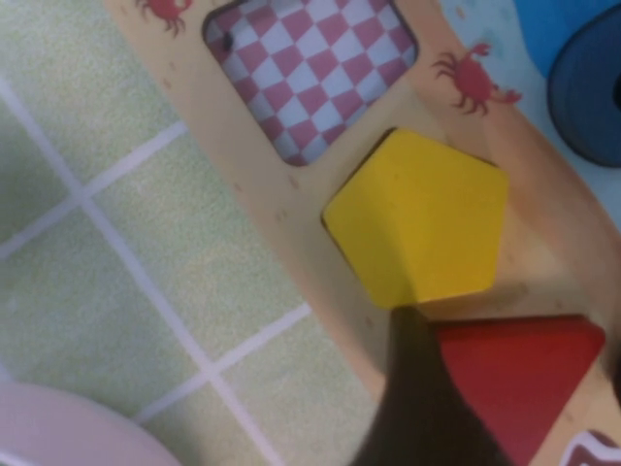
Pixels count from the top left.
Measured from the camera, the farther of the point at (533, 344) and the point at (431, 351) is the point at (533, 344).
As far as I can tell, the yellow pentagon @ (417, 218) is 0.122 m from the camera.
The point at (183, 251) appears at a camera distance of 0.134 m.
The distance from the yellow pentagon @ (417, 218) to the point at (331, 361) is 0.039 m.
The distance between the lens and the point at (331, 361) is 0.136 m.
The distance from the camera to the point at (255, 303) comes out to 0.135 m.
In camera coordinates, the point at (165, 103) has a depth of 0.129 m.
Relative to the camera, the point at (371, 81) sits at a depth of 0.125 m.
